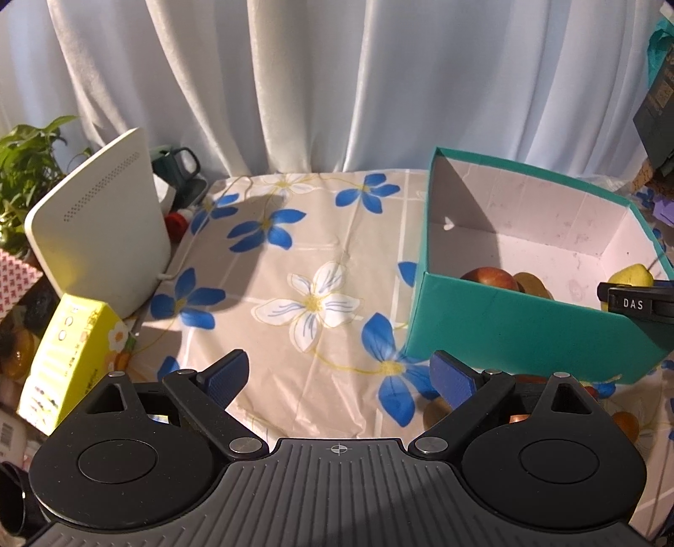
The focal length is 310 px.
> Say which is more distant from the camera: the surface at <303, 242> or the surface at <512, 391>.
the surface at <303, 242>
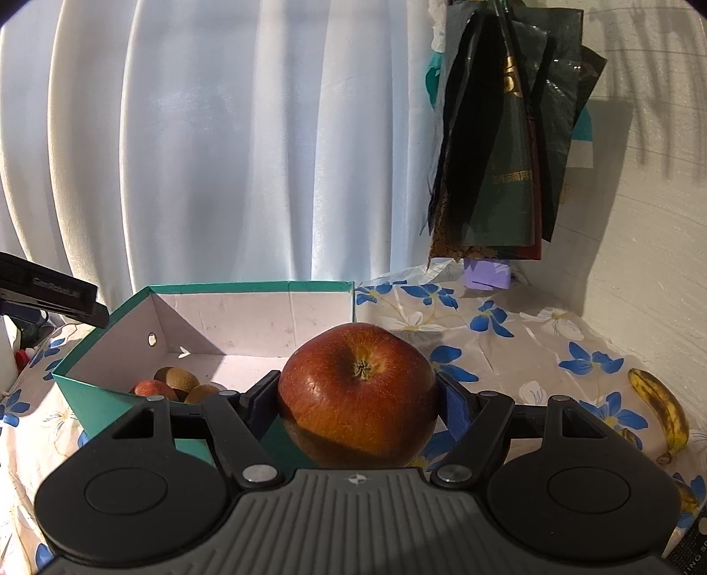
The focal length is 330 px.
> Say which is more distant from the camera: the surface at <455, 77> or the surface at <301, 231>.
the surface at <301, 231>
